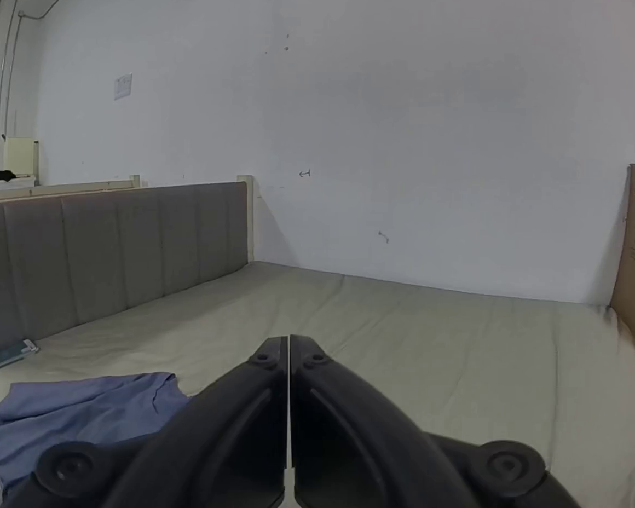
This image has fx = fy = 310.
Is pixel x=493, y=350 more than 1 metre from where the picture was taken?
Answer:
no
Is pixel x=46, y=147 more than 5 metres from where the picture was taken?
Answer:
no
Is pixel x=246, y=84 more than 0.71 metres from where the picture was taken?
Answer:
yes
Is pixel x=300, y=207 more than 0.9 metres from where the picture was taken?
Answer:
yes
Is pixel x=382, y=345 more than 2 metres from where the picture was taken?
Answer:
no
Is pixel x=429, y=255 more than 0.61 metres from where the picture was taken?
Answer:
yes
